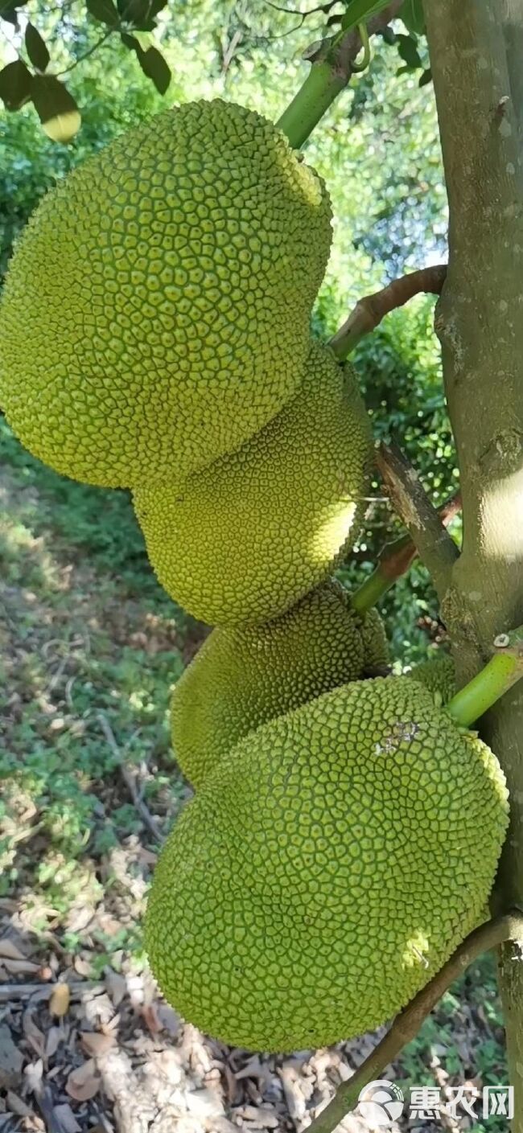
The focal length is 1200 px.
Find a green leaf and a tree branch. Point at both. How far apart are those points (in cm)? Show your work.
Green leaf: pixel (55, 108), depth ≈ 167.8 cm
Tree branch: pixel (417, 515), depth ≈ 123.4 cm
Difference in the image plane ≈ 73.8 cm
Depth difference = 167.8 − 123.4 = 44.4 cm
Total distance = √(difference in the image plane² + depth difference²) = √(73.8² + 44.4²) = 86.1 cm
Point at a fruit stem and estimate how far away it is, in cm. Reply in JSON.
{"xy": [311, 102], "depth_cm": 119.4}
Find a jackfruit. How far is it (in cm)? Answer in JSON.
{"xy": [326, 867], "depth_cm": 105.5}
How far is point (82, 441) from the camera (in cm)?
111.0
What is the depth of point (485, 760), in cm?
108.7
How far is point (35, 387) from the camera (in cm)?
110.5
